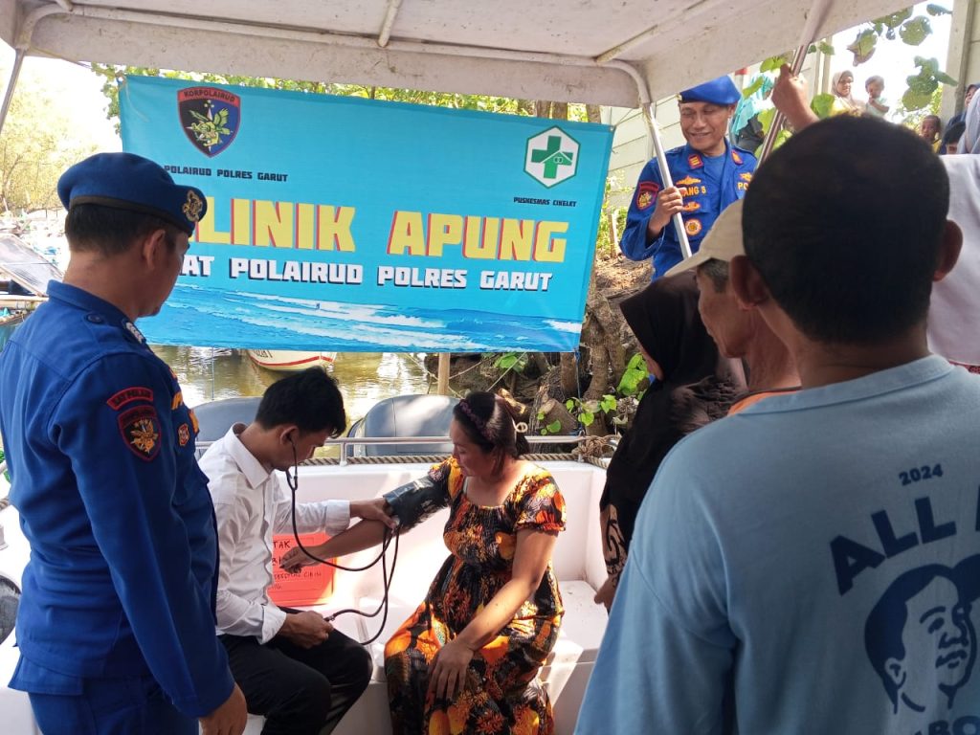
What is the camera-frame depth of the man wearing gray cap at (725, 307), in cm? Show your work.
Opposite edges: (728, 205), (790, 393)
True size parallel to the image plane ~ 29.9 cm
Size in pixels = sqrt((790 - 728)**2 + (393 - 205)**2) = 198 px
Focal length ~ 720 px
Distance from the camera = focal length * true size / size in pixels = 720 * 29.9 / 198 = 108.7 cm
